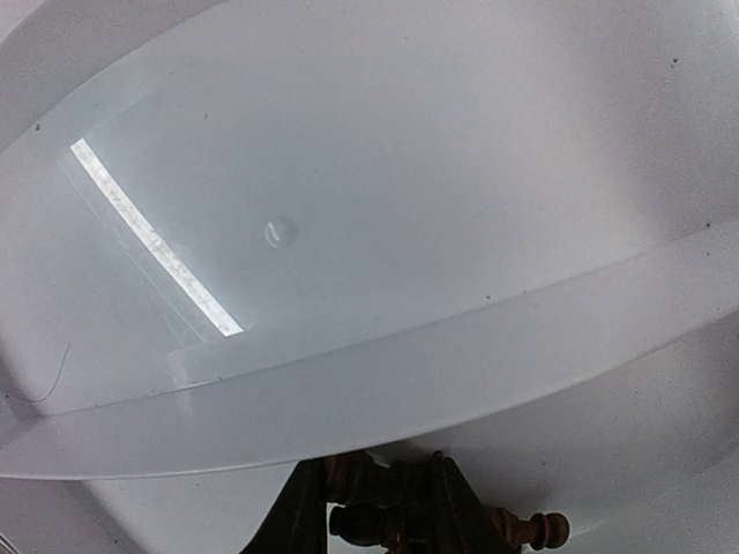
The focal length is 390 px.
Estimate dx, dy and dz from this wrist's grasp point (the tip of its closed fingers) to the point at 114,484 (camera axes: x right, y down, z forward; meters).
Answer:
(-0.090, 0.020, 0.009)

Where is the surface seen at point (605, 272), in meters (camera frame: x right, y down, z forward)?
(0.051, 0.000, 0.076)

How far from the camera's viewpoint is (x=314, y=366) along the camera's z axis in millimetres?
81

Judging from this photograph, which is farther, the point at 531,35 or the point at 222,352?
the point at 222,352

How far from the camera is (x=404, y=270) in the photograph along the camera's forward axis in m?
0.08

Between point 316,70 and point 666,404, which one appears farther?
point 666,404

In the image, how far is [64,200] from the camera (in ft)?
0.24

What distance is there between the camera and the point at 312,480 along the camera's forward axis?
7.4cm

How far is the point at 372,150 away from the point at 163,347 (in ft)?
0.22

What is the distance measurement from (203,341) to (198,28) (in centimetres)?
6.8

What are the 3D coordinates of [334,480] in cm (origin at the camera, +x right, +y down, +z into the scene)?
(-0.8, 4.5, 7.8)

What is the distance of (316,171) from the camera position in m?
0.07

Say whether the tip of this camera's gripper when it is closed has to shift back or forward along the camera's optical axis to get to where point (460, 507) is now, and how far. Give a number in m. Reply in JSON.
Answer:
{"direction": "back", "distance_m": 0.028}

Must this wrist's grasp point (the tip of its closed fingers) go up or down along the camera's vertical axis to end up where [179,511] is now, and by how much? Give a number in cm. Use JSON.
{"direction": "down", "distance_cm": 2.7}

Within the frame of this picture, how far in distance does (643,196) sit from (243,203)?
0.09 metres

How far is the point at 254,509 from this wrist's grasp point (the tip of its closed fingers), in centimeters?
4.2

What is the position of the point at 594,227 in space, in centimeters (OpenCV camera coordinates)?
(4.7, -1.0, 7.4)

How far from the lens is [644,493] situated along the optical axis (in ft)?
0.32

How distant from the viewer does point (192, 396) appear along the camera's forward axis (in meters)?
0.09

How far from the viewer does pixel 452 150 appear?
0.07 m

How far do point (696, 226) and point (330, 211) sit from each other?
0.09 metres

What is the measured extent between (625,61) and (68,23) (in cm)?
12.7

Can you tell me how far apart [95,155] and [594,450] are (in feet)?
0.49

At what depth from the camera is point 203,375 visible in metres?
0.09
